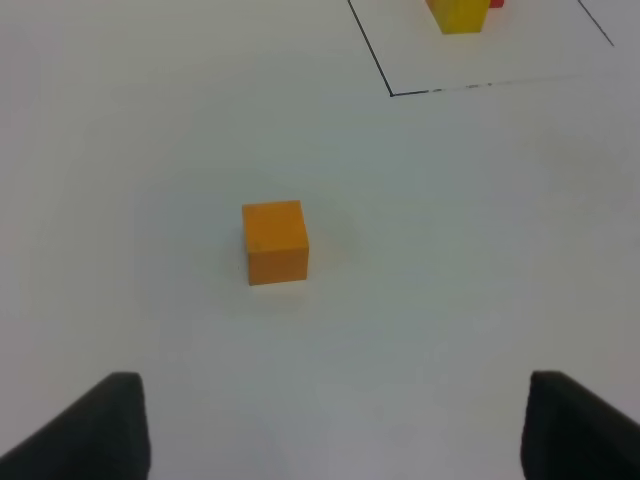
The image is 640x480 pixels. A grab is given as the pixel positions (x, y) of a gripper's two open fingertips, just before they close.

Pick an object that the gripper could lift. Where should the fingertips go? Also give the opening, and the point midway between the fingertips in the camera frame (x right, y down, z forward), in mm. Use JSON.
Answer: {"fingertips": [[230, 257], [320, 247]], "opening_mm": 61, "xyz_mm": [-29, 11, 414]}

